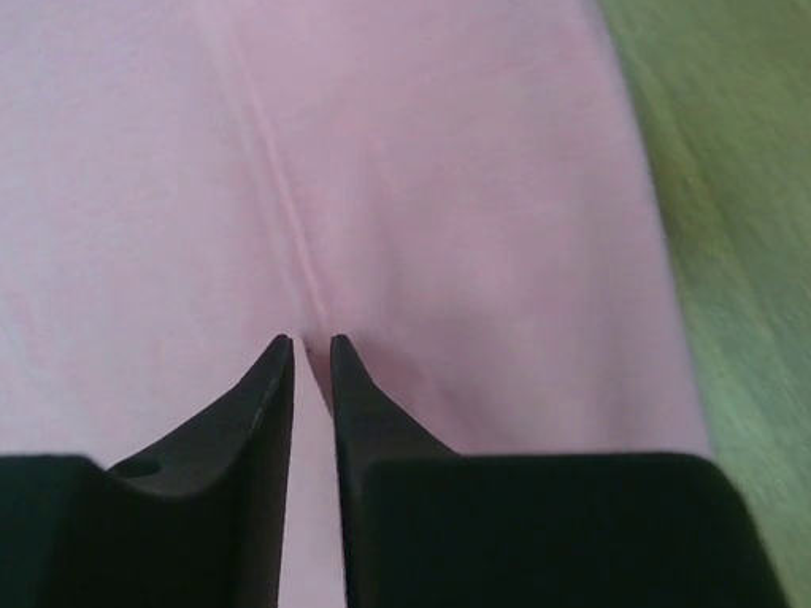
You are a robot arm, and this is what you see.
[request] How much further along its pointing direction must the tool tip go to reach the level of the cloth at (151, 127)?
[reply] Roughly 6.3cm ahead of the tips.
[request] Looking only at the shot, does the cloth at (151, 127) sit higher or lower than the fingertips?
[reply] The cloth at (151, 127) is higher in the shot.
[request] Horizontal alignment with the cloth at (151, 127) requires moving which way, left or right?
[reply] Left, judging by the image.
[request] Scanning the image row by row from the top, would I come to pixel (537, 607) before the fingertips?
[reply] No.
